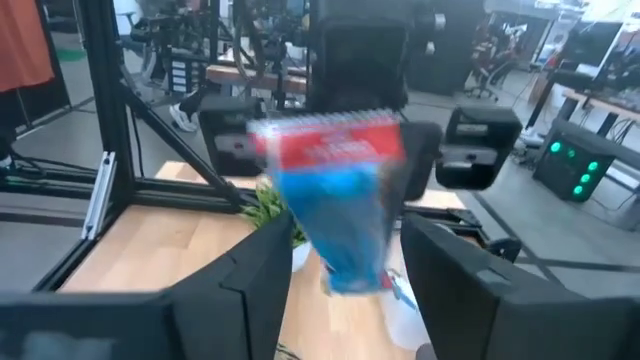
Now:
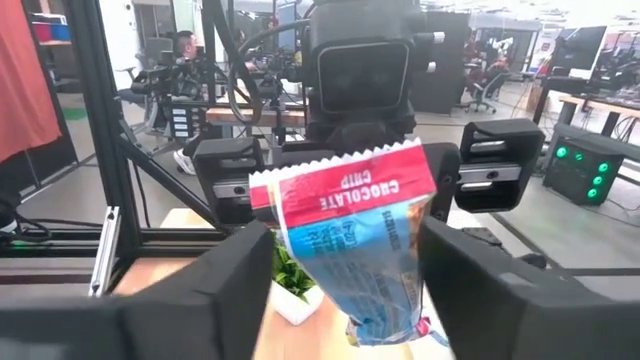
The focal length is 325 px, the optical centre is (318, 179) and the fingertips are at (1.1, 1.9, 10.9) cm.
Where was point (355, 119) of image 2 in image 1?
[353, 91]
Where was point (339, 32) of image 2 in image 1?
[345, 7]
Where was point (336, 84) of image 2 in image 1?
[339, 57]
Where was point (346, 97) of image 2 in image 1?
[347, 69]
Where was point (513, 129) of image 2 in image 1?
[494, 117]
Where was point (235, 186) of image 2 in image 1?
[235, 141]
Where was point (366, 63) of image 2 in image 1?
[367, 41]
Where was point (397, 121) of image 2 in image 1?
[391, 96]
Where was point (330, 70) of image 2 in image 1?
[334, 43]
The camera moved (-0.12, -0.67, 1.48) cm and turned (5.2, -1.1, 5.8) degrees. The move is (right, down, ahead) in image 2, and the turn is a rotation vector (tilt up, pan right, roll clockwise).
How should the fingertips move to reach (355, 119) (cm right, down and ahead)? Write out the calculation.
Same point in image 1: (353, 91)
Lens distortion: small
Corrected for the turn = (353, 91) rotated by (-5.2, 1.1, -5.8) degrees = (351, 118)
Disparity in x = 351 − 355 = -4 px, too small to triangulate
Estimated depth ≈ 18.3 cm
Right of the camera = (x − centre x) × depth / focal length = (355 − 318) × 18.3 / 325 = 2.1 cm
Down from the camera = (y − centre y) × depth / focal length = (119 − 179) × 18.3 / 325 = -3.4 cm
Offset = (right, down, depth) − fingertips = (2.1, -3.4, 18.3) − (1.1, 1.9, 10.9) = (1.0, -5.3, 7.4) cm
Between the fingers? no
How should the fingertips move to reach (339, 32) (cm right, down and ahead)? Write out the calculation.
Same point in image 1: (345, 7)
Lens distortion: small
Corrected for the turn = (345, 7) rotated by (-5.2, 1.1, -5.8) degrees = (335, 41)
Disparity in y = 41 − 32 = 9 px, too small to triangulate
Estimated depth ≈ 16.0 cm
Right of the camera = (x − centre x) × depth / focal length = (339 − 318) × 16.0 / 325 = 1.0 cm
Down from the camera = (y − centre y) × depth / focal length = (32 − 179) × 16.0 / 325 = -7.2 cm
Offset = (right, down, depth) − fingertips = (1.0, -7.2, 16.0) − (1.1, 1.9, 10.9) = (-0.1, -9.1, 5.1) cm
Between the fingers? no
